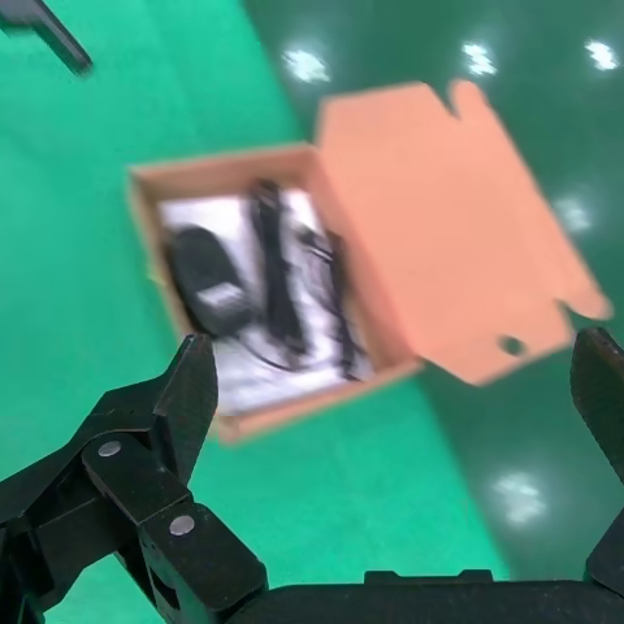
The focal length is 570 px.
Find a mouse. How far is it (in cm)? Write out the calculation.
Location: (208, 278)
Edges: (181, 227), (234, 334)
Size in pixels = √((234 − 181)² + (334 − 227)²) = 119 px
Actual size ≈ 10.7 cm
Depth = focal length × actual size ÷ size in pixels = 570 × 10.7 ÷ 119 = 51.3 cm
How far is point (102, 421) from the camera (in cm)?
10.8
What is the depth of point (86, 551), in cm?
9.8
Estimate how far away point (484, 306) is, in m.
0.525
